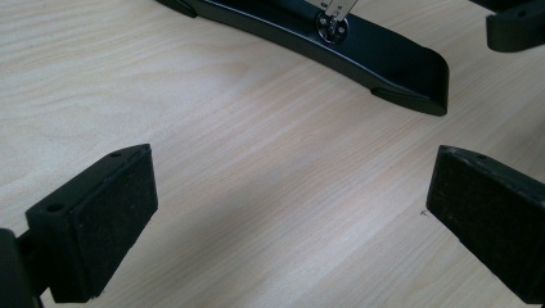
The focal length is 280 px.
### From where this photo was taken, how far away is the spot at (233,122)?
The depth is 16.5 centimetres.

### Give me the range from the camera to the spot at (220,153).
Roughly 15.8 centimetres from the viewpoint.

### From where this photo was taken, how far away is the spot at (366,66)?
The depth is 18.6 centimetres.

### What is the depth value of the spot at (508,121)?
Looks like 23.3 centimetres.

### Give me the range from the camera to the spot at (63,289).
The depth is 6.0 centimetres.

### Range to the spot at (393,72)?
The camera is 19.1 centimetres from the spot at (393,72).

